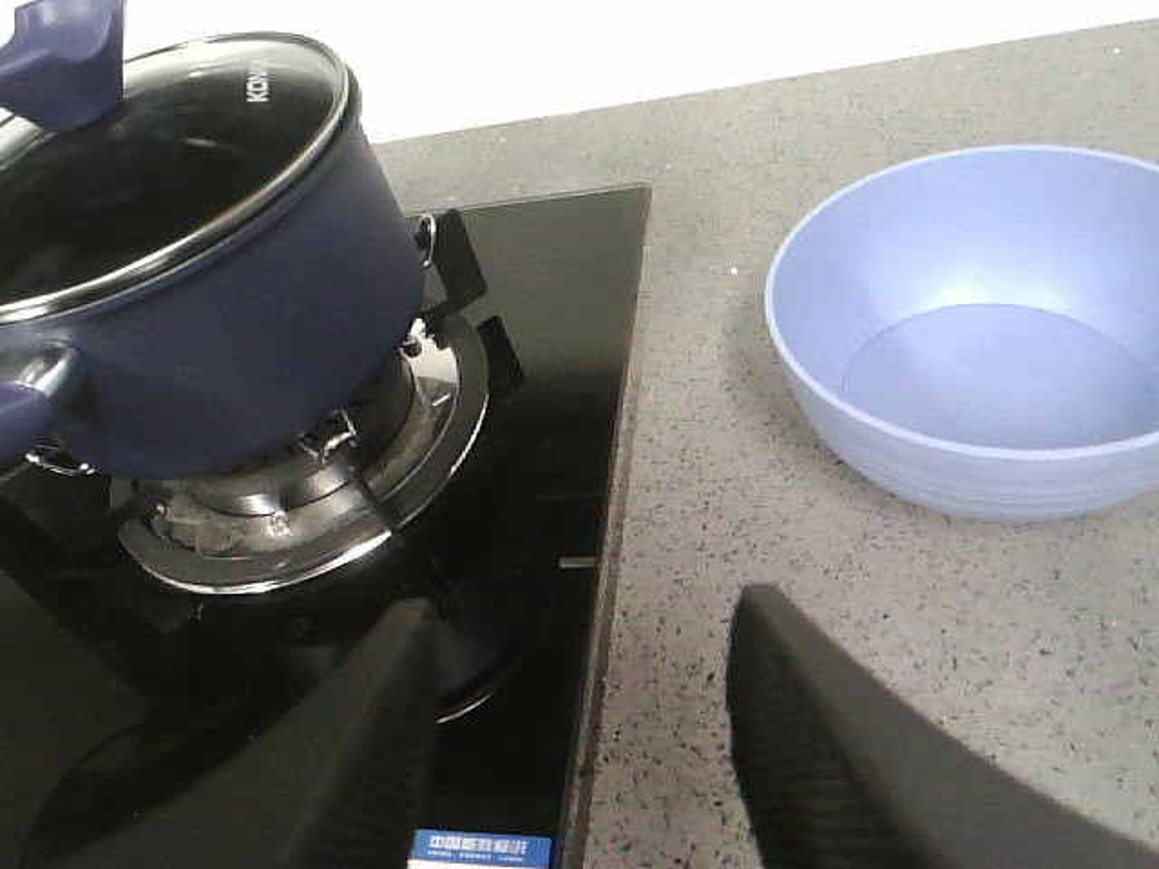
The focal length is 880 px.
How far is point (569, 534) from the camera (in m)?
0.341
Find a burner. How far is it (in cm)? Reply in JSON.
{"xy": [267, 525], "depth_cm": 36.6}
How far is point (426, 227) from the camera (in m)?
0.402
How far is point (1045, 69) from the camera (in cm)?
49.0
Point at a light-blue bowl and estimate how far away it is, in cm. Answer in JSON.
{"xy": [964, 303], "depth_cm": 35.8}
